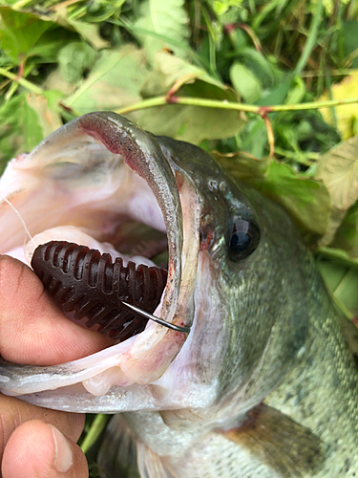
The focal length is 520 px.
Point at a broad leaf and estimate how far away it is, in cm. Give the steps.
Position in the image: (112, 81)
Edge pixels: (75, 110), (143, 55)
Span in pixels = √((143 − 75)² + (110 − 55)²) = 87 px
Physical span ≈ 4.2 cm
Depth = focal length × physical span / span in pixels = 520 × 4.2 / 87 = 25.1 cm
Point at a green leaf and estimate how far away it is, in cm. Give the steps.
Position in the image: (284, 189)
Edge pixels: (221, 156), (327, 218)
Span in pixels = √((327 − 221)² + (218 − 156)²) = 123 px
Physical span ≈ 5.3 cm
Depth = focal length × physical span / span in pixels = 520 × 5.3 / 123 = 22.4 cm
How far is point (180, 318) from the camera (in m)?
0.146
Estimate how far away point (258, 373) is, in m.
0.193
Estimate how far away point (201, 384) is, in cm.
16.6
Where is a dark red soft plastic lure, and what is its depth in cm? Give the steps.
Position in the image: (99, 286)
Edge pixels: (32, 257), (154, 310)
Span in pixels = √((154 − 32)² + (310 − 257)²) = 133 px
Physical span ≈ 4.0 cm
Depth = focal length × physical span / span in pixels = 520 × 4.0 / 133 = 15.6 cm
